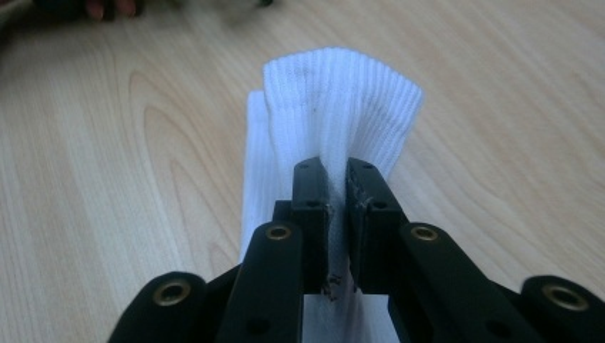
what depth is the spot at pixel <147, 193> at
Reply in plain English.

15.3 centimetres or so.

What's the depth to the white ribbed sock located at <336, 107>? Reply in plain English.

10.3 centimetres or so.

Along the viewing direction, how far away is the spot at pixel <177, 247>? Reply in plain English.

Around 14.2 centimetres.

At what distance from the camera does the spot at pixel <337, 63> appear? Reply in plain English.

Estimated at 10.4 centimetres.

